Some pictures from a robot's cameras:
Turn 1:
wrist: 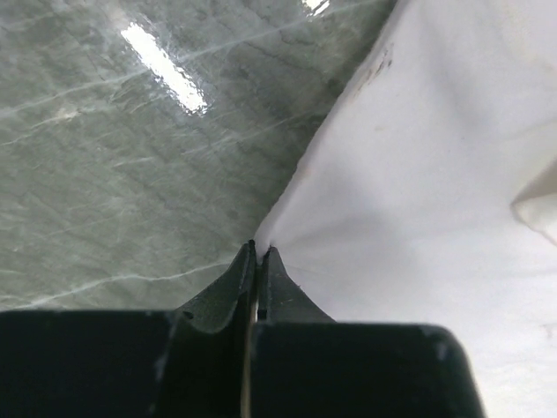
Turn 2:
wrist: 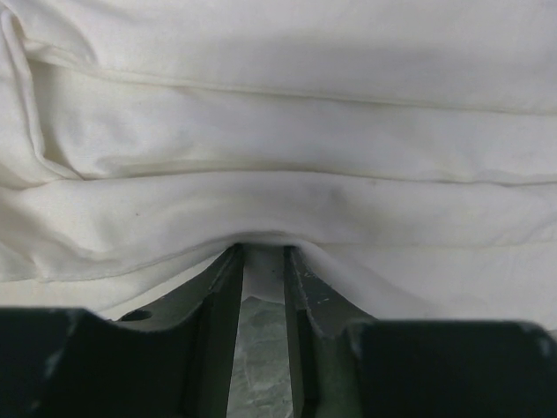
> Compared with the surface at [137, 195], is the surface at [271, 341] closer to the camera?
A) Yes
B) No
B
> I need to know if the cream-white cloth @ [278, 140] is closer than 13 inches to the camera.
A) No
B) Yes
B
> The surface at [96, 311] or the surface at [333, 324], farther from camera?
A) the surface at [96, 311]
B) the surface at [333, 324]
A
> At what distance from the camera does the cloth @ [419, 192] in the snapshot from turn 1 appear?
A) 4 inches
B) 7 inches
B
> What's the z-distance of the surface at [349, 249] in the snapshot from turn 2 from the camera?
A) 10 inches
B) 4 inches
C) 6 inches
C
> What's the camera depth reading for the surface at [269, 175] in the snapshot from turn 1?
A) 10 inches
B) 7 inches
B
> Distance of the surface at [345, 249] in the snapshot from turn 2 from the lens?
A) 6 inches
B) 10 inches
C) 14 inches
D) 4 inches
A
